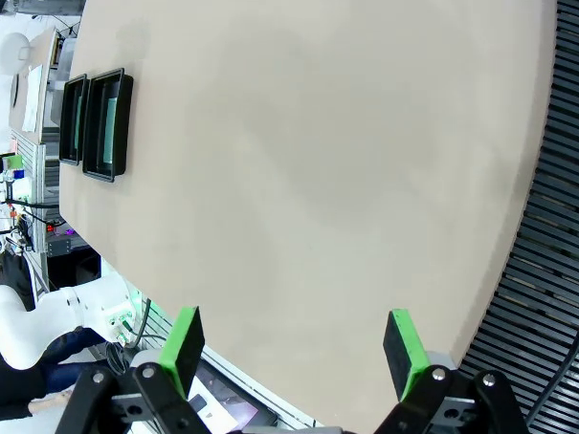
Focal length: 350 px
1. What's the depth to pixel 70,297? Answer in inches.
about 28.1 in
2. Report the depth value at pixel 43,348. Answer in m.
about 0.610 m
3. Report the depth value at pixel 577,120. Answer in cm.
about 17.1 cm
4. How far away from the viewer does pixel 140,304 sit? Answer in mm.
about 789 mm
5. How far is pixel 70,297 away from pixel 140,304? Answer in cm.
about 18.6 cm
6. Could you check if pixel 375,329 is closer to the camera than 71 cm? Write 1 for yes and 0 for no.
1
